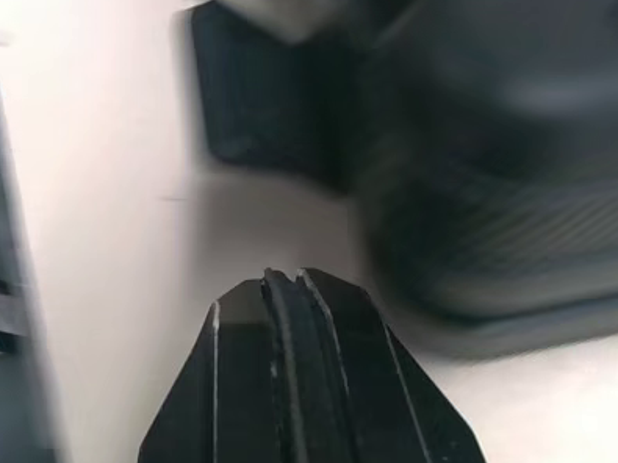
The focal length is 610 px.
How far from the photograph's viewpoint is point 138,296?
110mm

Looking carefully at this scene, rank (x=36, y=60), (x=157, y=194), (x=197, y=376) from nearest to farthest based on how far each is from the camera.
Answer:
(x=197, y=376)
(x=157, y=194)
(x=36, y=60)

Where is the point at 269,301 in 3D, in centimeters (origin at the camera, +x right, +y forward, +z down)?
(-0.5, 7.7, 0.9)

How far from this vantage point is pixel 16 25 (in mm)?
148

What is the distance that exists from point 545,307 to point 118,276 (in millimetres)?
72

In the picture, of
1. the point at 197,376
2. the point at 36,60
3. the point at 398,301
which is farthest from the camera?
the point at 36,60

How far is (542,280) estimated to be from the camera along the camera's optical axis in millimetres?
76

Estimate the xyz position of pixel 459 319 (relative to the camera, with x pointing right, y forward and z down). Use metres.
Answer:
(0.020, 0.085, 0.012)

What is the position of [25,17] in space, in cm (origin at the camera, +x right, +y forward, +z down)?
(-7.2, 15.0, -5.5)

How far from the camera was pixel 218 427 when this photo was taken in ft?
0.199

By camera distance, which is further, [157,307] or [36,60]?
[36,60]

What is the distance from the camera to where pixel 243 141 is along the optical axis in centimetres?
9.2

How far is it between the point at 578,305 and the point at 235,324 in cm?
4.8

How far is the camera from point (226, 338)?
6.9 centimetres

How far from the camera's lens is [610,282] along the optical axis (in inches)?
3.23

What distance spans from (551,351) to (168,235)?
0.067 meters

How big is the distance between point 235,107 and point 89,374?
5.2 cm

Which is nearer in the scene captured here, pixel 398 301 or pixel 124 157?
pixel 398 301

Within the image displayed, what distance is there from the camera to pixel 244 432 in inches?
2.39

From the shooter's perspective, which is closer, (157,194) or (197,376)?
(197,376)

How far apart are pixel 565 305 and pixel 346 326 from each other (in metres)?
0.033

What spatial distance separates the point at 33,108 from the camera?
0.135 meters
